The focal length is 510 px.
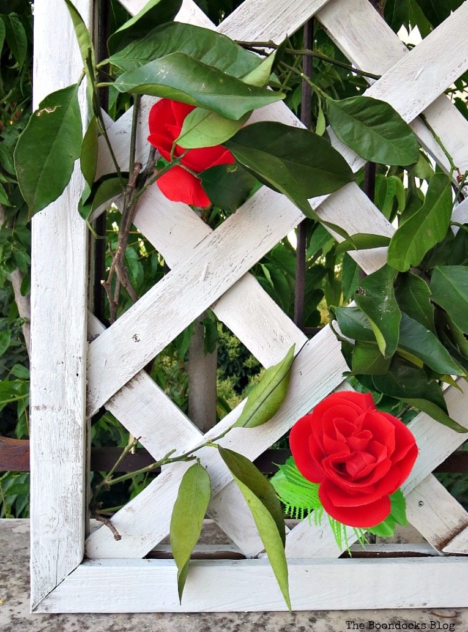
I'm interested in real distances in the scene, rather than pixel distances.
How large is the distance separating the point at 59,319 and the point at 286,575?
0.30m

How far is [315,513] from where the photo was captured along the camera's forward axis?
1.57 ft

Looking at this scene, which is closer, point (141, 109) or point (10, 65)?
point (141, 109)

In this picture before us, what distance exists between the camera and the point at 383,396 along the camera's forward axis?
0.53m

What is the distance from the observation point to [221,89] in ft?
1.16

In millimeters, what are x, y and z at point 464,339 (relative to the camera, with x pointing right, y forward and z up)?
(203, 452, -20)

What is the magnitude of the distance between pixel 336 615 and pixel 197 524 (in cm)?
19

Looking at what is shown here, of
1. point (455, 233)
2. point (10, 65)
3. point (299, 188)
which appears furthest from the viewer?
point (10, 65)

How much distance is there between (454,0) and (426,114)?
18cm

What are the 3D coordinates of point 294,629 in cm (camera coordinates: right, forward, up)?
(6, 50, -31)

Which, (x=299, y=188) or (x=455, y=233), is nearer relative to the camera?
(x=299, y=188)

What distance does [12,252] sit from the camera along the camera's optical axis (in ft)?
2.16

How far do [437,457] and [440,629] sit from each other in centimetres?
17

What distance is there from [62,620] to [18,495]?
0.41m

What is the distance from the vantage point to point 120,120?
489 millimetres

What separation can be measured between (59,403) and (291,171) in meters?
0.31

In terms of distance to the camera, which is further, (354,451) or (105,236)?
(105,236)

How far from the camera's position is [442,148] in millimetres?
504

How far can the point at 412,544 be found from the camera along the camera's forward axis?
0.58 metres

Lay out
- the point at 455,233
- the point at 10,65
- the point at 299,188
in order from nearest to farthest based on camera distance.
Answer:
1. the point at 299,188
2. the point at 455,233
3. the point at 10,65

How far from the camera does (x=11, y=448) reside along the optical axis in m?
0.56

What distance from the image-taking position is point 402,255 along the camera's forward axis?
405 millimetres

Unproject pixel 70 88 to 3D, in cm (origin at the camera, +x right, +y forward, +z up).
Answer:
(-14, 43, 19)
